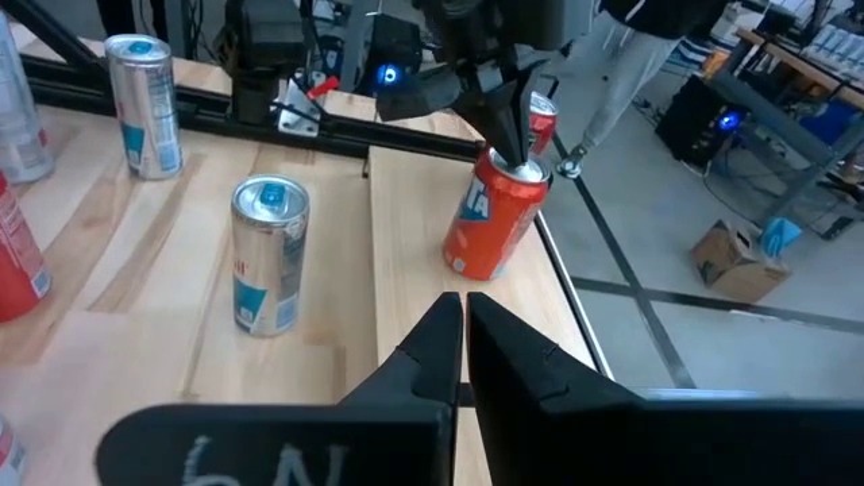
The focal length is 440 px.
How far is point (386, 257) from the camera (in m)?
0.42
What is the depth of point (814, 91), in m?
2.84
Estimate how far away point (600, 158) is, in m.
2.83
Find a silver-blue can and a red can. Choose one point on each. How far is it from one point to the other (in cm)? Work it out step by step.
Silver-blue can: pixel (137, 53), depth ≈ 39.3 cm
Red can: pixel (502, 201), depth ≈ 37.6 cm
Difference in the image plane ≈ 35.5 cm
Depth difference = 39.3 − 37.6 = 1.7 cm
Total distance = √(difference in the image plane² + depth difference²) = √(35.5² + 1.7²) = 35.5 cm
